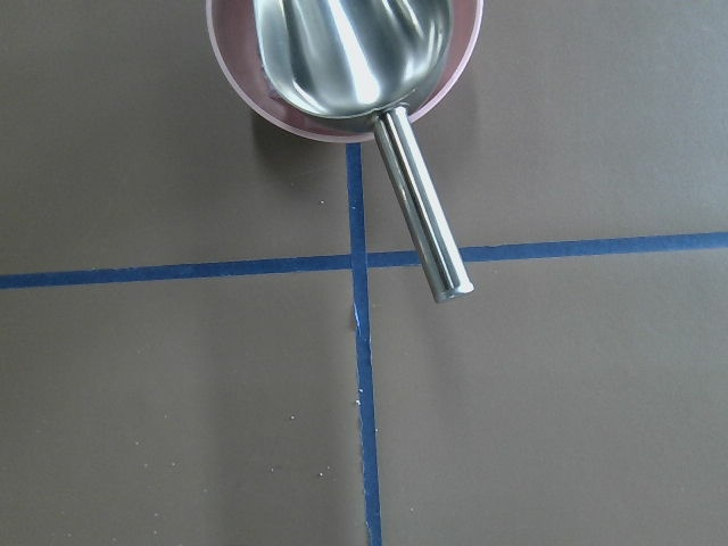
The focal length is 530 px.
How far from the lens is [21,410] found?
14.76 inches

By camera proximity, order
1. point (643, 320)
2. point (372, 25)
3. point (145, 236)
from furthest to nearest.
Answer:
point (145, 236) > point (643, 320) > point (372, 25)

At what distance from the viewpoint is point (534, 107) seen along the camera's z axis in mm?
343

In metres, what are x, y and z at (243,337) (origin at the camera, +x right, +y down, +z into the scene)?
(-0.083, 0.045, 0.361)

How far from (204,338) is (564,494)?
0.862 ft

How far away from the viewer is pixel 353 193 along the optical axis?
35.4cm

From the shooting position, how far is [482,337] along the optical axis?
0.35 metres

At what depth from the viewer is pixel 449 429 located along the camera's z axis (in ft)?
1.15

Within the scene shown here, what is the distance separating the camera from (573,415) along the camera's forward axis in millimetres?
344

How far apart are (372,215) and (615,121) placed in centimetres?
16.8

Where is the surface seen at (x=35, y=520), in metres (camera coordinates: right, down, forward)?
(-0.237, 0.179, 0.375)

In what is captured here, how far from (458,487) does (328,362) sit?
0.12 m

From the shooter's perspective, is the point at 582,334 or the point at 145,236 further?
the point at 145,236

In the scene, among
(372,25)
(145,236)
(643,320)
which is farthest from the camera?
(145,236)

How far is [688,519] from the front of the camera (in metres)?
0.34

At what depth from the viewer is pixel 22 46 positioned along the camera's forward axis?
371mm

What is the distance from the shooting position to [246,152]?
35.9cm

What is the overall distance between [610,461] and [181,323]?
0.987 ft

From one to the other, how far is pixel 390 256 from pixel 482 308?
0.230 ft

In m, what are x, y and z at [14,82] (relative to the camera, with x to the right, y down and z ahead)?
(-0.249, -0.134, 0.372)

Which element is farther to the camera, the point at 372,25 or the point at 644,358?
the point at 644,358

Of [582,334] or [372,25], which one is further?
[582,334]
